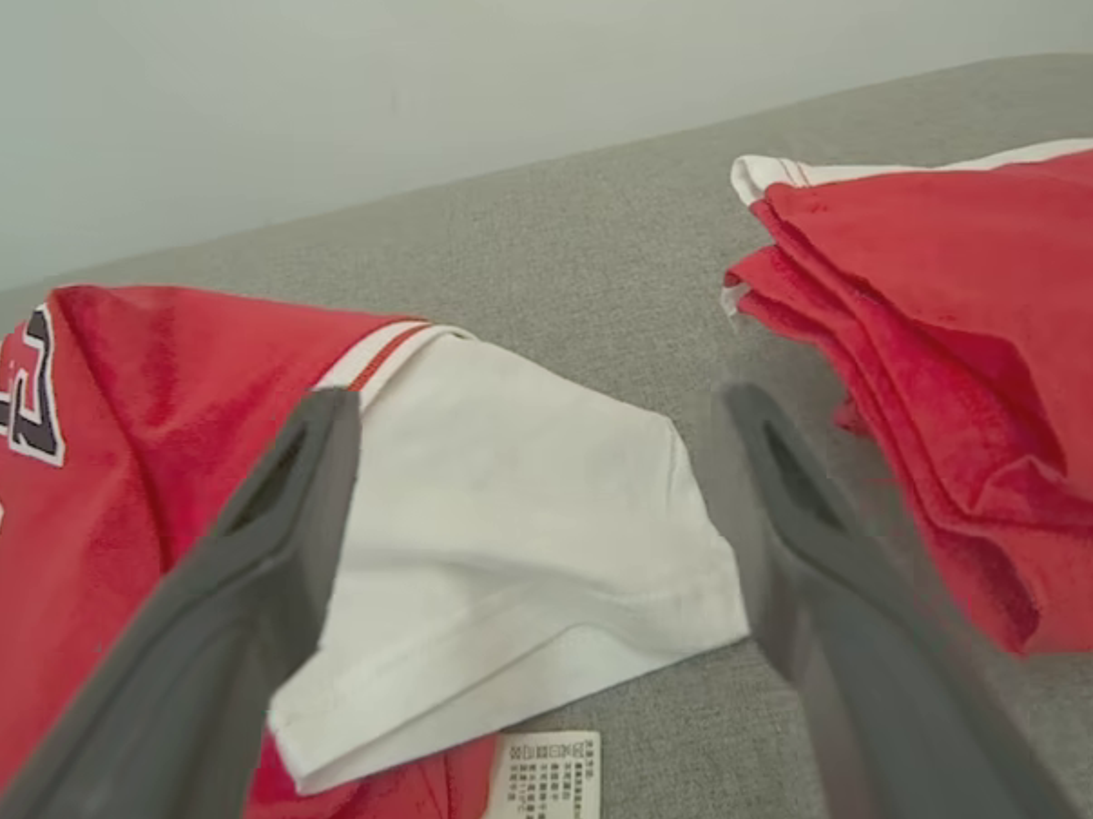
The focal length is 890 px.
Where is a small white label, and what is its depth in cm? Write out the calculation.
Pixel: (544, 760)
Opposite edges: (492, 790), (599, 790)
Span in the image = 599 - 492 = 107 px
Actual span ≈ 2.4 cm
Distance = focal length * actual span / span in the image = 890 * 2.4 / 107 = 20.0 cm
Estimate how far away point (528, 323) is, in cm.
32.8
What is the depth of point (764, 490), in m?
0.090
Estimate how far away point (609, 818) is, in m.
0.192
